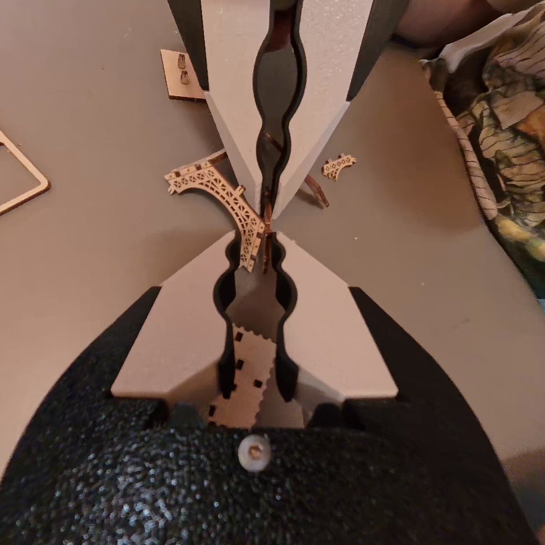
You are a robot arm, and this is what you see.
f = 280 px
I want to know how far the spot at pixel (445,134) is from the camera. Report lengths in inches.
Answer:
10.6
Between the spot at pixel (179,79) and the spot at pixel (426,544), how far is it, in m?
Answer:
0.211
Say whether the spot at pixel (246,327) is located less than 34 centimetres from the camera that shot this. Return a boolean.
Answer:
True
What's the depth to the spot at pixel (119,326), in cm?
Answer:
7.8
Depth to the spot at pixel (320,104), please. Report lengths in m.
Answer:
0.114
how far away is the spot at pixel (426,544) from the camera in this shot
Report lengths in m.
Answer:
0.043
